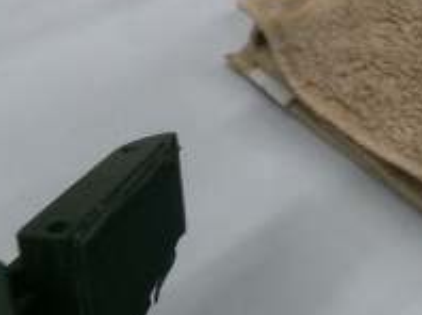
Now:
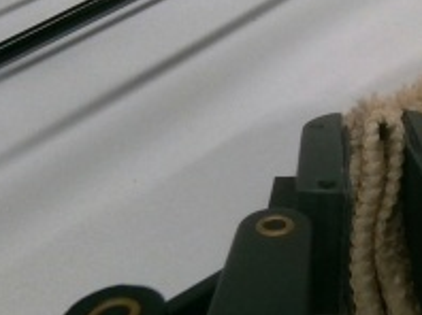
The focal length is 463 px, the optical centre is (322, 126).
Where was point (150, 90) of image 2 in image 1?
out of view
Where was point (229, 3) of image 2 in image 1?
out of view
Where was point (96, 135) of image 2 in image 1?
out of view
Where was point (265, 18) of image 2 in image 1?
out of view
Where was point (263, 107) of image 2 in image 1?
out of view
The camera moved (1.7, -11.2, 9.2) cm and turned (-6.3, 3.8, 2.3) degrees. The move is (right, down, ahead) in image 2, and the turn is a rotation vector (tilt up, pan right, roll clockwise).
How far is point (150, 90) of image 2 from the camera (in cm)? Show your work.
In image 1: out of view, so can't triangulate
Estimated depth ~ 11.5 cm
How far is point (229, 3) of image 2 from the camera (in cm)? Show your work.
In image 1: out of view, so can't triangulate
Estimated depth ~ 13.0 cm
